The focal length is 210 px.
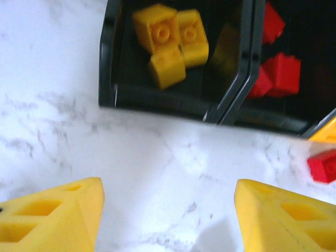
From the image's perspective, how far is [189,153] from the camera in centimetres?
23.9

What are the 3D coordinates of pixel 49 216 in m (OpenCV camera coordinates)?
(-0.035, 0.027, 0.061)

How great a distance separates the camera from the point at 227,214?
0.245 metres

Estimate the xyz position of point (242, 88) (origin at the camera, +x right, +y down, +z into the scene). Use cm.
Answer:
(6.7, -3.3, 18.2)

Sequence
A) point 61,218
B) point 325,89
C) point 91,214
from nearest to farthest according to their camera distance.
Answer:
point 61,218, point 91,214, point 325,89

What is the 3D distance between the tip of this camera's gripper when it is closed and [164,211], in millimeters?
148

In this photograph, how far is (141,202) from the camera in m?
0.222

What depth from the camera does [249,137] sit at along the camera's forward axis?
25.9 centimetres

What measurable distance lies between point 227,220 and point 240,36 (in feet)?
0.662

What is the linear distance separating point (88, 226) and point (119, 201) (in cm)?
14.4

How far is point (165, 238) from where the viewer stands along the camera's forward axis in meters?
0.225

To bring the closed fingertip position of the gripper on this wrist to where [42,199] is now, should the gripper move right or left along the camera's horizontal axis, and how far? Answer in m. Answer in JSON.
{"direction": "left", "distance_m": 0.045}

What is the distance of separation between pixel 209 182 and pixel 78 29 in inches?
8.87

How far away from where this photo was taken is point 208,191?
9.50 inches

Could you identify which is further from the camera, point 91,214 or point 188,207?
point 188,207

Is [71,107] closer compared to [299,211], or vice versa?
[299,211]

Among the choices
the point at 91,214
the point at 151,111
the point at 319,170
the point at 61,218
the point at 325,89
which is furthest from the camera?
the point at 319,170

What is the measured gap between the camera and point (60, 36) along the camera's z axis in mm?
215

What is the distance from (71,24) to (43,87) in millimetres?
75

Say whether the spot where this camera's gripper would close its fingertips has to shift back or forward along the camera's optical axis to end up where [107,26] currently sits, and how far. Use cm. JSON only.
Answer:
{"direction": "forward", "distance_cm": 5.4}

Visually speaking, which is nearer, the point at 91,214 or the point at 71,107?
the point at 91,214

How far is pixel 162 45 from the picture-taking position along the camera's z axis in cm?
20.5

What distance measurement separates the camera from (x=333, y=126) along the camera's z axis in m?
0.227

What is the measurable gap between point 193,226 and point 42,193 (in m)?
0.198

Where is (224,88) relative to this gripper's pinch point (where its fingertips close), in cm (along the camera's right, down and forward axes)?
(5.3, -6.3, 9.6)

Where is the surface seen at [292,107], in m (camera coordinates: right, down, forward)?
(0.160, -0.022, 0.262)

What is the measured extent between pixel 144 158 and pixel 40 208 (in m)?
0.156
